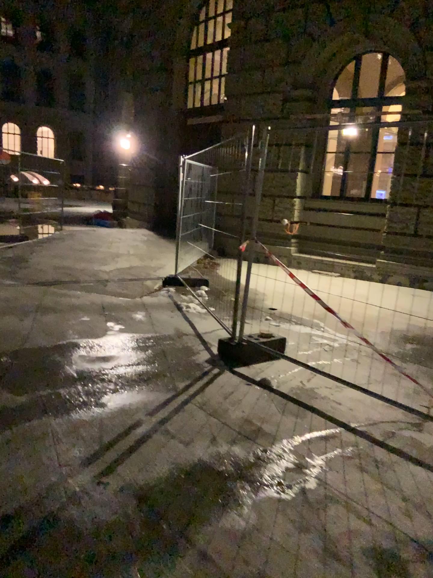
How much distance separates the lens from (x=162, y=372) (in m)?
3.74

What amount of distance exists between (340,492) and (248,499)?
0.47 metres

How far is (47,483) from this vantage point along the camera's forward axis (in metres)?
2.22

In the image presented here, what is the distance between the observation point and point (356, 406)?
11.2 feet

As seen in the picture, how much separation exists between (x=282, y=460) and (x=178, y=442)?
58 cm

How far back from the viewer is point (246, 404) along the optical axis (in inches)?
130

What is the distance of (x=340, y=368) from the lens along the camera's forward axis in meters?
4.14

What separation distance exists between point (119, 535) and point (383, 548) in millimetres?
1088

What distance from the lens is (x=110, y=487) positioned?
2.23 m

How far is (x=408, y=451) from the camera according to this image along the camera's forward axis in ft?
9.27

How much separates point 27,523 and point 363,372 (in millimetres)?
2970

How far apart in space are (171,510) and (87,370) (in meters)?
1.73

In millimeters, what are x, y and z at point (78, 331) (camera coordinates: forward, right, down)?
(4531, -1290, 464)

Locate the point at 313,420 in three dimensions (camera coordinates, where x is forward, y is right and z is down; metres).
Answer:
(3.14, 0.64, 0.90)

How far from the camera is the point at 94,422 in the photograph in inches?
111

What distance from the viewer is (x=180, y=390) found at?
3426 mm

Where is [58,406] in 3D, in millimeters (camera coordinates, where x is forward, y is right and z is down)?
(3000, -981, 773)
